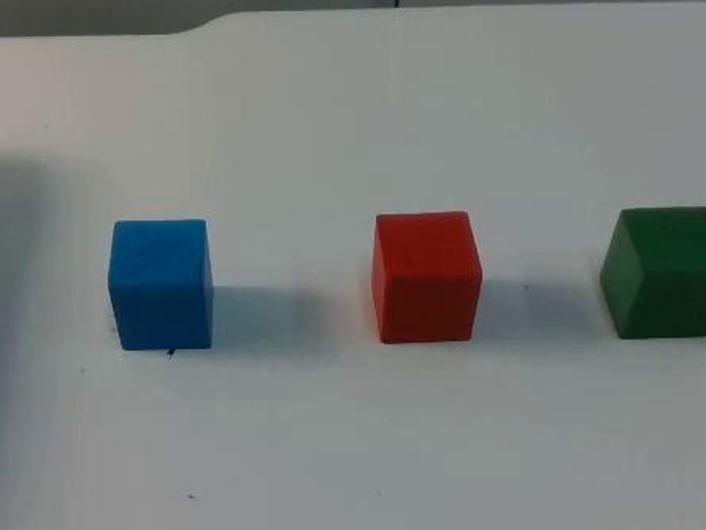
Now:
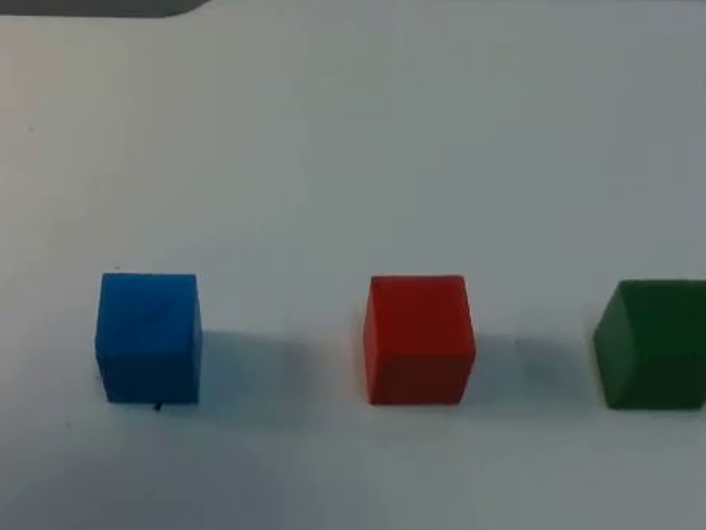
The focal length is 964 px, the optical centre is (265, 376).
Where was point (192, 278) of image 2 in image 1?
[202, 222]
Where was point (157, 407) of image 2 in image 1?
[171, 352]
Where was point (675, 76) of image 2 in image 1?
[660, 63]
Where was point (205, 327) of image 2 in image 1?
[216, 278]
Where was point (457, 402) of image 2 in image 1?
[467, 338]
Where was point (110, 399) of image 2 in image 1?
[124, 347]
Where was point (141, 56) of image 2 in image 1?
[151, 66]
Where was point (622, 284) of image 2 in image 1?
[624, 213]
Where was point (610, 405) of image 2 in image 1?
[619, 335]
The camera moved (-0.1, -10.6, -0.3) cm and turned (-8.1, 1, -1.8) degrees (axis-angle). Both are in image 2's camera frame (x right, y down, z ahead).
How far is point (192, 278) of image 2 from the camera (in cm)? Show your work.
In image 1: (202, 222)
Lens distortion: small
Corrected for the turn = (202, 222) rotated by (8.1, -1, 1.8) degrees = (190, 75)
Disparity in y = 75 - 278 = -203 px
Pixels from centre = 75 - 376 = -301 px
Depth = (focal length · move down - pixels from centre · move ahead) / disparity = (964 · (-10.6) - (-301) · (-0.3)) / (-203) = (-10218.4 - 90.3) / (-203) = -10308.7 / (-203) = 50.8 cm
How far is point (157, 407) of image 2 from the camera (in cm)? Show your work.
In image 1: (171, 352)
Lens distortion: small
Corrected for the turn = (171, 352) rotated by (8.1, -1, 1.8) degrees = (156, 211)
Disparity in y = 211 - 407 = -196 px
Pixels from centre = 211 - 376 = -165 px
Depth = (focal length · move down - pixels from centre · move ahead) / disparity = (964 · (-10.6) - (-165) · (-0.3)) / (-196) = (-10218.4 - 49.5) / (-196) = -10267.9 / (-196) = 52.4 cm
